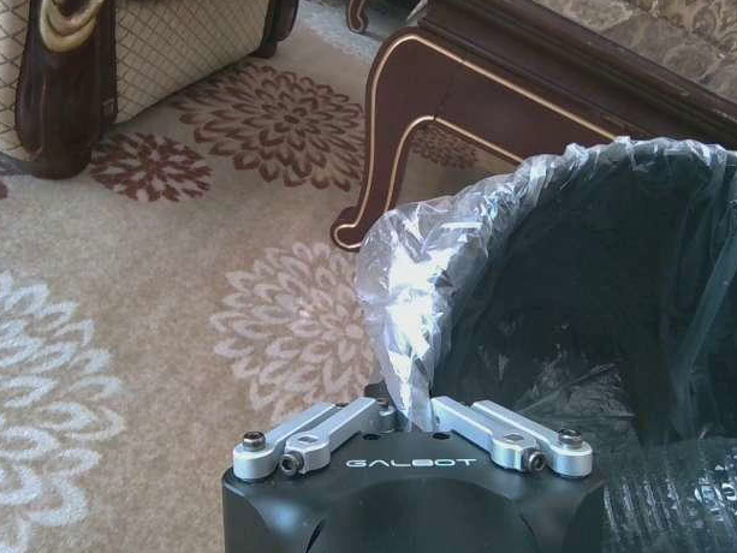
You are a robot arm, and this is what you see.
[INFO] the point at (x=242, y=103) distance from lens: 1.195 m
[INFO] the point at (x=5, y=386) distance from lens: 0.552 m
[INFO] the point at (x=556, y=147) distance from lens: 0.707 m
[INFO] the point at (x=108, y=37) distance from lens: 0.748 m
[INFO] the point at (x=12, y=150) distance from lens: 0.716 m
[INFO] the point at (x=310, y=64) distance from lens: 1.522 m
